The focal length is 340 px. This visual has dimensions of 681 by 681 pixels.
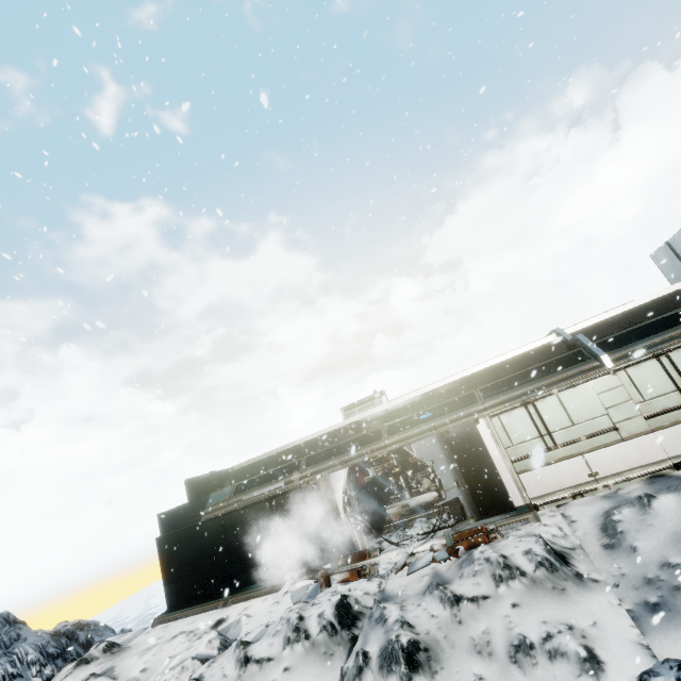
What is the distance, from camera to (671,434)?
29.6ft

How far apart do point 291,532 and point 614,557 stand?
949cm

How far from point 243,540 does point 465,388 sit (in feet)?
33.8

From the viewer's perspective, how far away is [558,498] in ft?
31.7

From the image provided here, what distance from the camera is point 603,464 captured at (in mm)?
9422

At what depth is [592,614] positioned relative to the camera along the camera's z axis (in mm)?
5906

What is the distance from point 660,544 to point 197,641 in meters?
11.3

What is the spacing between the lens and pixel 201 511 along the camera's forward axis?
14.6 m

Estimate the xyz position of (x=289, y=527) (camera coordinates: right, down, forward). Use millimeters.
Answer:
(-1840, 6800, 12398)

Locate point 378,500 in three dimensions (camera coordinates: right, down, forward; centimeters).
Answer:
(224, 949, 2017)

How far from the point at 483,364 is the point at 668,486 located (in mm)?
6562

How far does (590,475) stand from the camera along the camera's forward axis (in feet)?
31.1

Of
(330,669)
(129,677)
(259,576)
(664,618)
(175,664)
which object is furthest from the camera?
(259,576)

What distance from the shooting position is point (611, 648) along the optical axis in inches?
207

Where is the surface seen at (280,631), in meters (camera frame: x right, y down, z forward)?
(-1.42, 6.86, 8.03)

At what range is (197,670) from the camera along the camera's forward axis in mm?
7988

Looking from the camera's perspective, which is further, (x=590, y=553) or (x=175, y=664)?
(x=175, y=664)

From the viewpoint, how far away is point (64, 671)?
36.8ft

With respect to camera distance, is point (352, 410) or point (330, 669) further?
point (352, 410)

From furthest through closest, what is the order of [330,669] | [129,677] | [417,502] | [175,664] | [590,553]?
[417,502]
[129,677]
[175,664]
[590,553]
[330,669]

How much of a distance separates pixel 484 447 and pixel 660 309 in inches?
302

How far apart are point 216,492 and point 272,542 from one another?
400 centimetres
